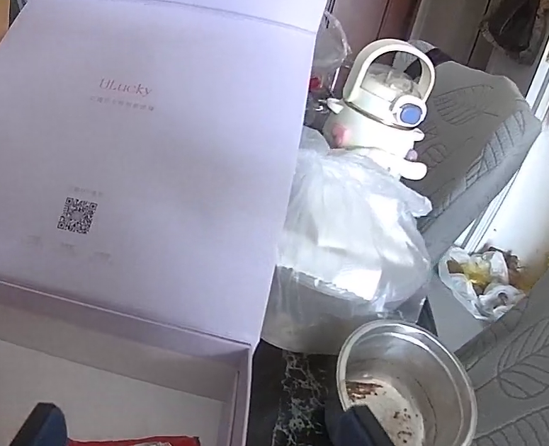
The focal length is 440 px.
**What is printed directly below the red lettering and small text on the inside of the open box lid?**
A QR code

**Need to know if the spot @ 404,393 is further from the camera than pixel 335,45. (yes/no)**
no

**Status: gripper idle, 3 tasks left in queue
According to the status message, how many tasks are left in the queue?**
3 tasks

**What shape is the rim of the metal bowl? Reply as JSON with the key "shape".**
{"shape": "round"}

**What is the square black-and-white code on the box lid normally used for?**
It is scanned with a phone or reader to open a link or get information.

